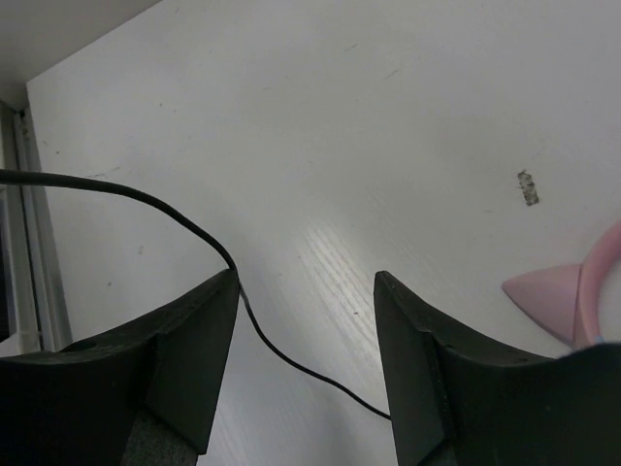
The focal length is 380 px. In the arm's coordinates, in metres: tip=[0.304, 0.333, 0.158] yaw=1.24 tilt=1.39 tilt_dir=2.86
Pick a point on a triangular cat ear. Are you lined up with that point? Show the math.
Triangular cat ear: at (544, 293)
Spot straight below the gripper: (356, 352)
Error right in the image ~ 0.124 m
Error up in the image ~ 0.028 m
Image right, in the arm's axes = (cos(yaw), sin(yaw)) = (cos(1.24), sin(1.24)) = (0.325, 0.946)
Image up, in the arm's axes = (-sin(yaw), cos(yaw)) = (-0.946, 0.325)
Move = error right * image right + error up * image up = 0.124 * (0.325, 0.946) + 0.028 * (-0.946, 0.325) = (0.014, 0.126) m
New position = tip + move = (0.304, 0.333) + (0.014, 0.126) = (0.318, 0.459) m
Distance to move = sqrt(0.014**2 + 0.126**2) = 0.127 m
Lined up (within 0.02 m)? 0.127 >= 0.02, so no
